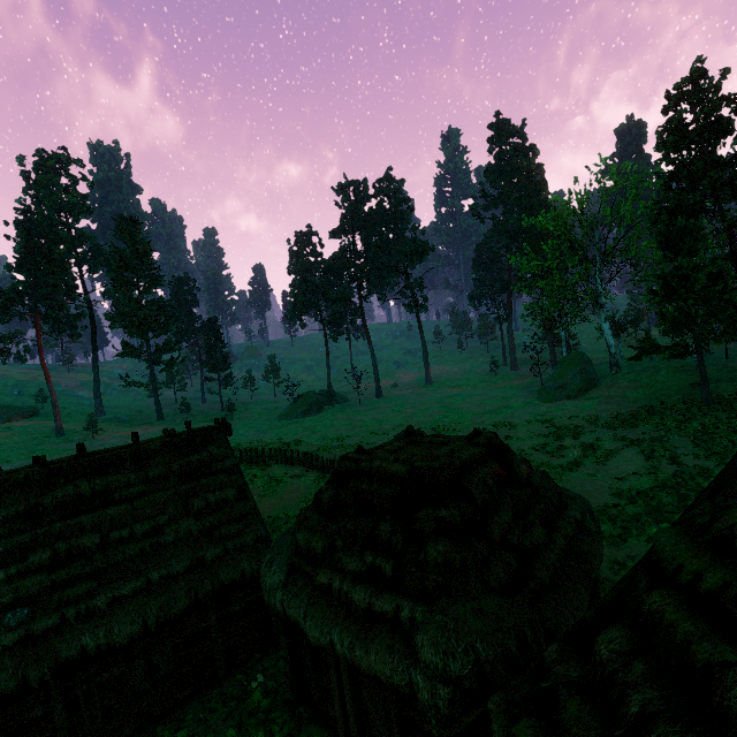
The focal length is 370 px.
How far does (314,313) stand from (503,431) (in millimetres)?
42132

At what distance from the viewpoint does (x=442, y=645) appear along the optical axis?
593 centimetres

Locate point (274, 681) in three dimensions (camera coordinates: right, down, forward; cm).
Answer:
(-280, 933, 1100)

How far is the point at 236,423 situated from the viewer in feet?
187

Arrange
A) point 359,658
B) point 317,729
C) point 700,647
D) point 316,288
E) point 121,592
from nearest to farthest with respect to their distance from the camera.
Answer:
point 700,647, point 359,658, point 317,729, point 121,592, point 316,288

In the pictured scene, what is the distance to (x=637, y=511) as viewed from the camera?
52.4ft

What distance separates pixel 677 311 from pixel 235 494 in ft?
101

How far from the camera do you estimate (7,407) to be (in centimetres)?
5662

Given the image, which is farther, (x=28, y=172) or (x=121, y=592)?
(x=28, y=172)

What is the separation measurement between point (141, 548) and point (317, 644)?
745 cm

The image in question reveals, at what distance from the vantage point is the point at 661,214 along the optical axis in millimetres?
31672

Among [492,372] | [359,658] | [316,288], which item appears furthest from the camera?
[492,372]

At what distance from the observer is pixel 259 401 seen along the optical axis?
229ft

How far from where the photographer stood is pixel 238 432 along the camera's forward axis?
49188 millimetres

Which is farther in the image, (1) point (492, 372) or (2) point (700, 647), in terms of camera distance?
(1) point (492, 372)

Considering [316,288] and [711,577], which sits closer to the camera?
[711,577]

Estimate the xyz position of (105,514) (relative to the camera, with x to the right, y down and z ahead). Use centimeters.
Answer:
(-874, 484, 1223)

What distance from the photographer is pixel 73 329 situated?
177 ft

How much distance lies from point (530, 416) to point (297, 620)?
34160mm

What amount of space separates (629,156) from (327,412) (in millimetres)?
80232

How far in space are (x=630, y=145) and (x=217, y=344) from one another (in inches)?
3557

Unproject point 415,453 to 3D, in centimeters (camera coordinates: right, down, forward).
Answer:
(124, 224, 977)

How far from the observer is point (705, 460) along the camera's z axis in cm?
2070
